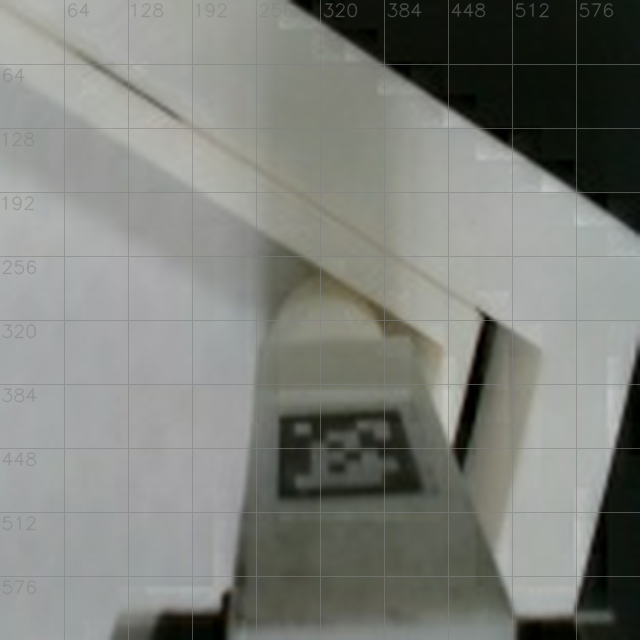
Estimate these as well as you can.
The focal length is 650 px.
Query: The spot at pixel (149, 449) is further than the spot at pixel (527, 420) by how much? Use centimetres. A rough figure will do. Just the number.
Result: 2
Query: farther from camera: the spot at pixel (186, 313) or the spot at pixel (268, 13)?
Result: spot at pixel (186, 313)
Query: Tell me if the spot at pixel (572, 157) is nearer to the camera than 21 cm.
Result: Yes.
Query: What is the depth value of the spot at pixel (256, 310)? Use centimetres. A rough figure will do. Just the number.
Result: 16
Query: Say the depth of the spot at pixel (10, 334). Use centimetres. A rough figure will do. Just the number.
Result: 16
